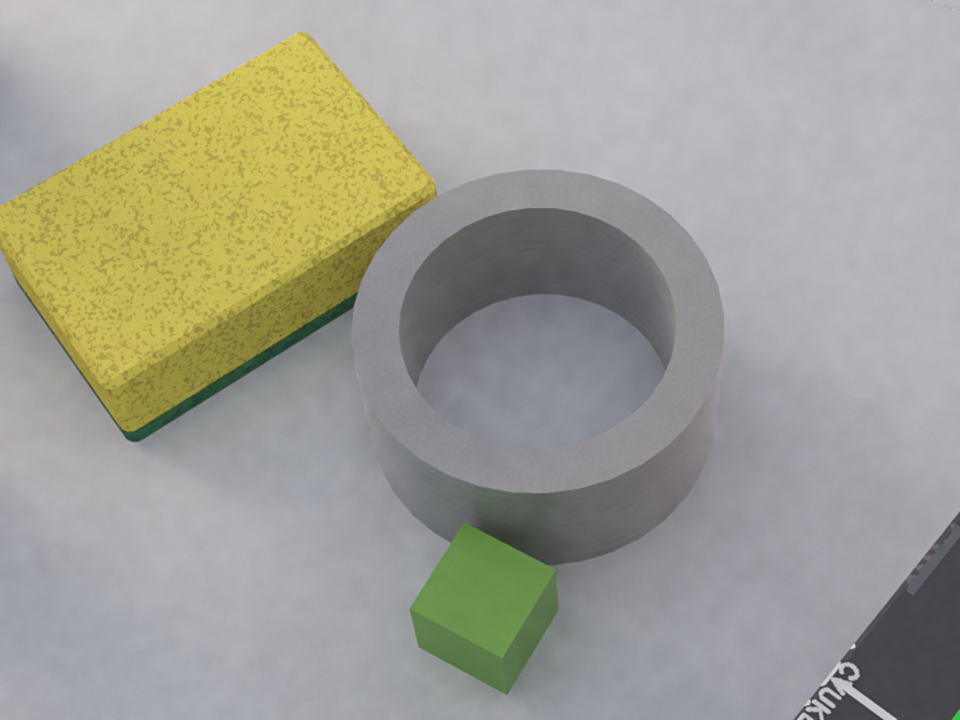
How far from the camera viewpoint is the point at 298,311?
60.5 cm

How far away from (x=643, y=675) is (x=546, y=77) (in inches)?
8.06

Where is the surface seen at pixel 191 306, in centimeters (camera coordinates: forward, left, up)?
(58.5, 8.2, 1.5)

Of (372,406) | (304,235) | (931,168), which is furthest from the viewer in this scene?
(931,168)

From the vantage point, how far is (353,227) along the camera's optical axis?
0.594m

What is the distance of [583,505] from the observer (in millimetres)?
547

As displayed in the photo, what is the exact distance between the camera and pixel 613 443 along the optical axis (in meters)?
0.543

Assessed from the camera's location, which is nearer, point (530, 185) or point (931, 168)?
point (530, 185)

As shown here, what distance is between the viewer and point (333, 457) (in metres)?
0.600

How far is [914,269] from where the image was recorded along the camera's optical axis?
619mm

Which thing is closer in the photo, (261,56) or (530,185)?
(530,185)

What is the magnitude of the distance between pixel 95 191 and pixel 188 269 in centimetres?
4.1

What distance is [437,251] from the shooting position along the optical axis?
57.8cm

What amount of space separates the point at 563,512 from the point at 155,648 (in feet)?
0.402

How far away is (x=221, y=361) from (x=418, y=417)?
0.078 m

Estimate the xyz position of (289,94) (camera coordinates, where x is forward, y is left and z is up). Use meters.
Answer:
(0.619, 0.057, 0.080)

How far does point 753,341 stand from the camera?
610 mm

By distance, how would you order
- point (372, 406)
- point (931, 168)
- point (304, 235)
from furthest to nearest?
point (931, 168)
point (304, 235)
point (372, 406)

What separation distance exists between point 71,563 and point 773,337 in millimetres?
215

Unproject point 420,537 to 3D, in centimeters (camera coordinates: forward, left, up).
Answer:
(58.6, 1.7, -5.1)

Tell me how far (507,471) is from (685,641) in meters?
0.073

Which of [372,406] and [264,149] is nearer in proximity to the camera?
[372,406]

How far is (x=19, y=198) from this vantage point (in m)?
0.606
